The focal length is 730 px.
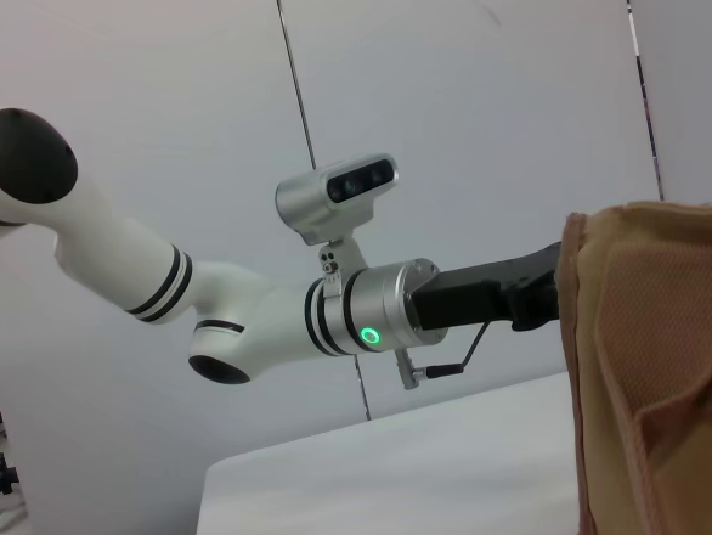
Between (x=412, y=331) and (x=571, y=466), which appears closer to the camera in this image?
(x=412, y=331)

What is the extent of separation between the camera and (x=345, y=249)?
525mm

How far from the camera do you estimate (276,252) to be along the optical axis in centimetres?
81.3

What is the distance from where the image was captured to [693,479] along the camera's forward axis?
284 mm

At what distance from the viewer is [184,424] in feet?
2.66

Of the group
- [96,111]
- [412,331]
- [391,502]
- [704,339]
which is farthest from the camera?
[96,111]

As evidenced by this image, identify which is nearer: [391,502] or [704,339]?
[704,339]

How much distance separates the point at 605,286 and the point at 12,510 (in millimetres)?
3124

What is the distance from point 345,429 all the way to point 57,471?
1.028 ft

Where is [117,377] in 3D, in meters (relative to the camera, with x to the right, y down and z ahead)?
(-0.259, 0.119, 0.799)

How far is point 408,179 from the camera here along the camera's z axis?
827 mm

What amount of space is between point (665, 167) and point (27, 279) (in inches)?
28.23

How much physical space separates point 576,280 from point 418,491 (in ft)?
1.13

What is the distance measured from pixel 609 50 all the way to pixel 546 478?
20.21 inches

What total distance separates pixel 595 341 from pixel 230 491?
48.9cm

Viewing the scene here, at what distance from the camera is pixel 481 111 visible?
0.83 metres

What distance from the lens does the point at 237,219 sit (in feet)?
2.64

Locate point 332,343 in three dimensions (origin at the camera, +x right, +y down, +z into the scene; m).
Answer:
(-0.017, 0.055, 0.530)

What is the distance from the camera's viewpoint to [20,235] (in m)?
0.78

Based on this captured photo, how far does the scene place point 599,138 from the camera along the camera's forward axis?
854 millimetres

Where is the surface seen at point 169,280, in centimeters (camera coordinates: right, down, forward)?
(-13.4, 0.9, 52.8)

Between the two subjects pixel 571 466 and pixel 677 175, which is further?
pixel 677 175

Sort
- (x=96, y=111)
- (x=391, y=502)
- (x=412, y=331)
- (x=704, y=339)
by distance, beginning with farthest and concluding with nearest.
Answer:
(x=96, y=111) → (x=391, y=502) → (x=412, y=331) → (x=704, y=339)
